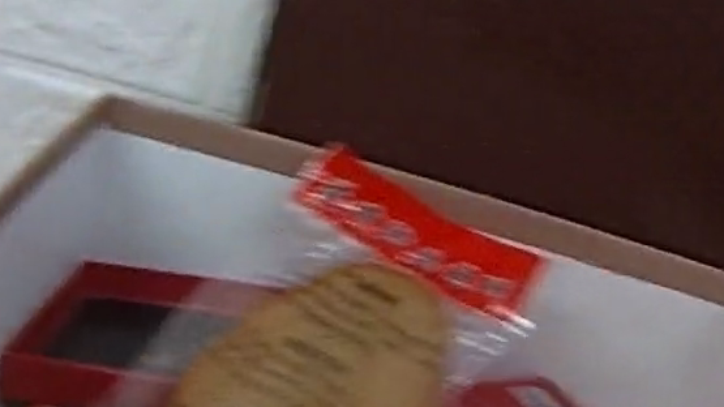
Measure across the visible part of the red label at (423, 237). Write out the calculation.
Actual span ~ 10.2 cm
Edges: (303, 172), (526, 294)
Apparent span = sqrt((526 - 303)**2 + (294 - 172)**2) = 254 px
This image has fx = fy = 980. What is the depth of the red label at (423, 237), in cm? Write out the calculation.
Distance from the camera = focal length * actual span / apparent span = 980 * 10.2 / 254 = 39.4 cm
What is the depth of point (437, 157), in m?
0.41
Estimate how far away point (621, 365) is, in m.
0.44
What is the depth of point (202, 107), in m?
0.41
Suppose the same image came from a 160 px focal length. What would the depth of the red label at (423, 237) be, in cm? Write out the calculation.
Distance from the camera = focal length * actual span / apparent span = 160 * 10.2 / 254 = 6.4 cm
